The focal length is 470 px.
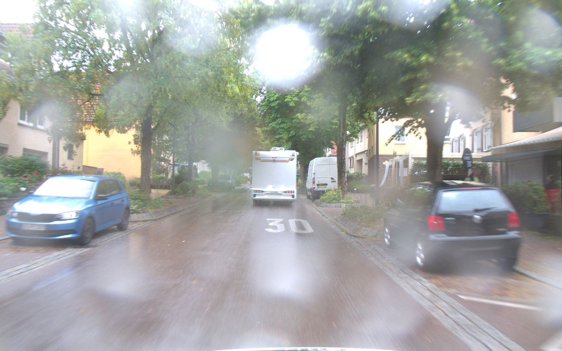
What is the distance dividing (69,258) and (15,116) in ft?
56.9

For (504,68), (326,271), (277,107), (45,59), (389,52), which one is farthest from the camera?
(277,107)

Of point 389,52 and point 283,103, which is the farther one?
point 283,103

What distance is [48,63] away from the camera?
57.5ft

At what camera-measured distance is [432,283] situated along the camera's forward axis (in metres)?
7.24

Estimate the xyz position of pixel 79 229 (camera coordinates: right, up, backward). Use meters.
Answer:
(-4.40, -1.16, -10.10)

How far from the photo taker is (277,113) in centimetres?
3720

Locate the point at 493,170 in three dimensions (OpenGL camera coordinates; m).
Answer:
(10.50, 0.10, -23.80)

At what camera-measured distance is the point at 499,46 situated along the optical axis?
9.75 m

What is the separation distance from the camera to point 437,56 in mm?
10647

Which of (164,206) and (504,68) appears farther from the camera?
(164,206)

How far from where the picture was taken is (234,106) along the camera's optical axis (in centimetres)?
2193

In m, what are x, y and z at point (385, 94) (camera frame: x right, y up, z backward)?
(2.25, 1.68, -10.66)

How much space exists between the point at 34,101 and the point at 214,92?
22.0 feet

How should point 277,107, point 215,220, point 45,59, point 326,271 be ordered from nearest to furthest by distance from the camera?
point 326,271 → point 215,220 → point 45,59 → point 277,107

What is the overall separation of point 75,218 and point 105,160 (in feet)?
112

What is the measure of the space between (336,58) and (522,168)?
1459 cm

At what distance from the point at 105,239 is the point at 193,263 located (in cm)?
404

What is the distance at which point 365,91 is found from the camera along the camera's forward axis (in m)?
13.0

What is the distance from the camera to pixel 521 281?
698 cm

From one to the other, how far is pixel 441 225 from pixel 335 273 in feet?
6.00

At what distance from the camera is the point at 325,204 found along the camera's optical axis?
75.9ft

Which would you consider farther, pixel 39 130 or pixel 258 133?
pixel 258 133
